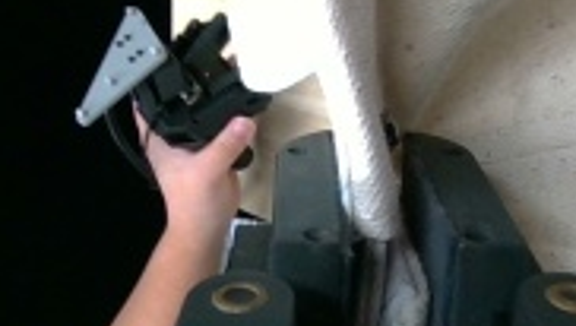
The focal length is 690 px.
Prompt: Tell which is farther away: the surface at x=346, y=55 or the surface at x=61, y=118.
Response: the surface at x=61, y=118

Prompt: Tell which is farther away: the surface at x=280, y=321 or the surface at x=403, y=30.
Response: the surface at x=403, y=30

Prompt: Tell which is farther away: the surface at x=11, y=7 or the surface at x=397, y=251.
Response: the surface at x=11, y=7

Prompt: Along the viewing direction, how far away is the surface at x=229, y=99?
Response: 49.0 cm

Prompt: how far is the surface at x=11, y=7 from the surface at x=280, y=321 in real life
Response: 113.8 cm

